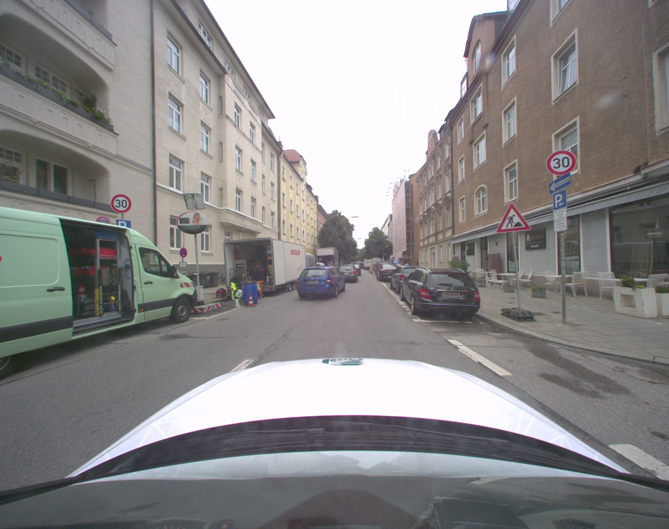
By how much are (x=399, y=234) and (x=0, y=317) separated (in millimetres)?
48307

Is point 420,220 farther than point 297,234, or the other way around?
point 297,234

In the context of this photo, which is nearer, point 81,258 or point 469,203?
point 81,258

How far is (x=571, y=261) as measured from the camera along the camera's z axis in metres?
10.6

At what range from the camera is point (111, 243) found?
593 cm

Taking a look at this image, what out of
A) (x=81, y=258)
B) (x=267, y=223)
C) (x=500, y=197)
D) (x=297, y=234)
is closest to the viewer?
(x=81, y=258)

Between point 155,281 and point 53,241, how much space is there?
2.19m

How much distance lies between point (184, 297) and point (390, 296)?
8083 millimetres

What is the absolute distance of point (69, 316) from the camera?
4336mm

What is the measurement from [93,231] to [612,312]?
12.7 metres

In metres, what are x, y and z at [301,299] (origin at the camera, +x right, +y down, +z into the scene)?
(-1.64, 1.57, 10.92)

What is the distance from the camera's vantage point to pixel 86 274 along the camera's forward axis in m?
5.42

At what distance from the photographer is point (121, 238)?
5.91 metres

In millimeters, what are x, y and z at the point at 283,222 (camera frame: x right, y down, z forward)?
(-7945, -5656, 35619)

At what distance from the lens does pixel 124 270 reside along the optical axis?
5859 millimetres

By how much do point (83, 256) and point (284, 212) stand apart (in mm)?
30619

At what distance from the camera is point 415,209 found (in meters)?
41.4

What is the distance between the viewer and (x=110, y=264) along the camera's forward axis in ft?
19.1

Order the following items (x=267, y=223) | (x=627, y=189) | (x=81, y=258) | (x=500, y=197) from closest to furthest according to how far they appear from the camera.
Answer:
1. (x=81, y=258)
2. (x=627, y=189)
3. (x=500, y=197)
4. (x=267, y=223)

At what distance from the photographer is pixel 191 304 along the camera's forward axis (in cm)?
761

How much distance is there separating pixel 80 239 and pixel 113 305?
154 centimetres

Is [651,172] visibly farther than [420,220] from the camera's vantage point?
No

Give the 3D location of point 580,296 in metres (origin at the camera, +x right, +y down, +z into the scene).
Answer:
(8.79, 1.20, 9.12)
